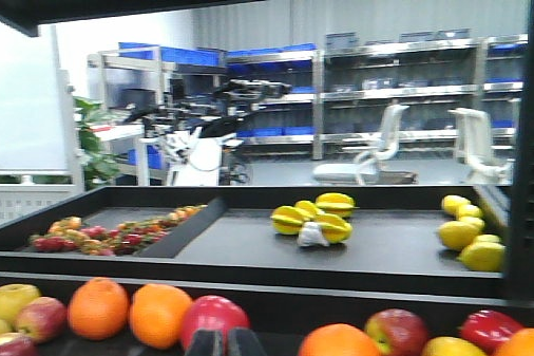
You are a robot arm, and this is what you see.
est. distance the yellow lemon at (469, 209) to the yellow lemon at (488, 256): 33.9 cm
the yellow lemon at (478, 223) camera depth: 116.2 cm
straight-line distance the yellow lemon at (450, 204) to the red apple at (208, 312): 93.0 cm
